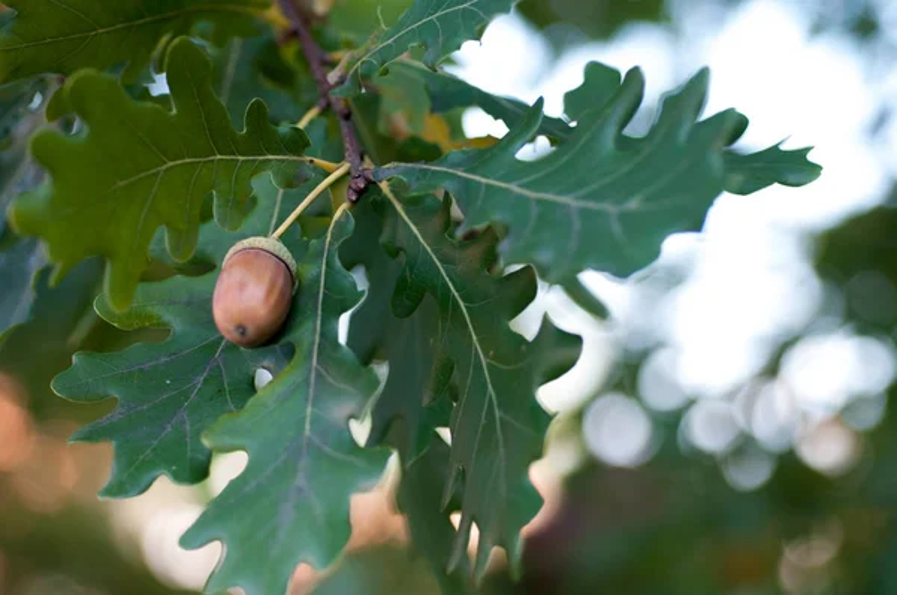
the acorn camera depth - 30.8 cm
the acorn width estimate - 1.8 cm
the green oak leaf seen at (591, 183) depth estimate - 28.3 cm
